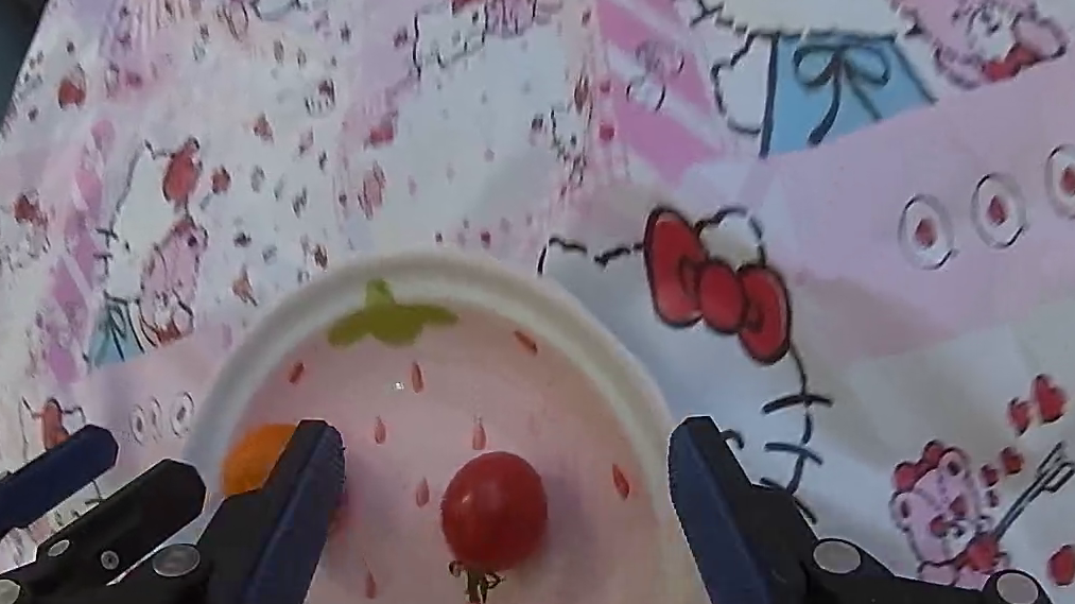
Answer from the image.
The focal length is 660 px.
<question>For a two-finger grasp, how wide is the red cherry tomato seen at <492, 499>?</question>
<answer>Maybe 0.029 m.</answer>
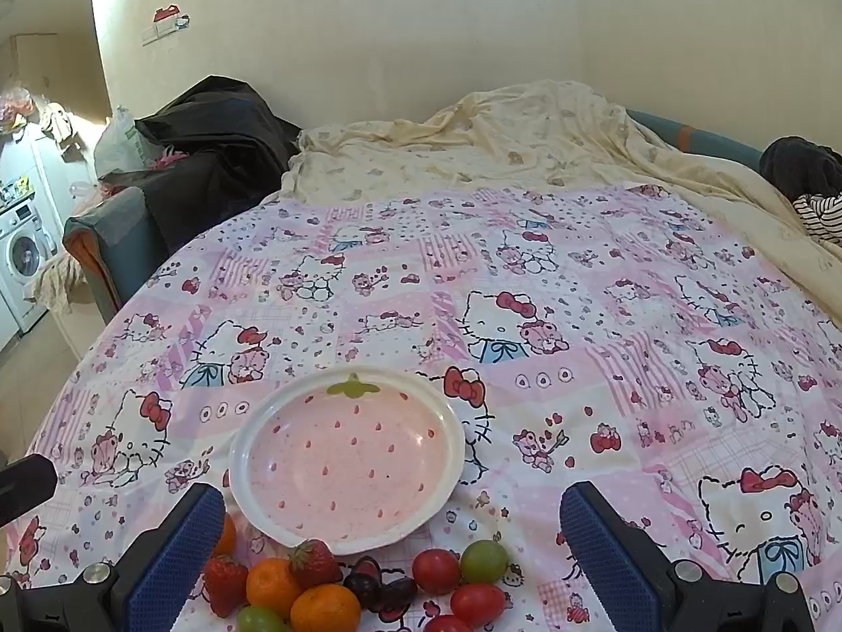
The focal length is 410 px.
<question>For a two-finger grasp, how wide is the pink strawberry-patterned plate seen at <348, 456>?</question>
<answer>Maybe 0.197 m.</answer>
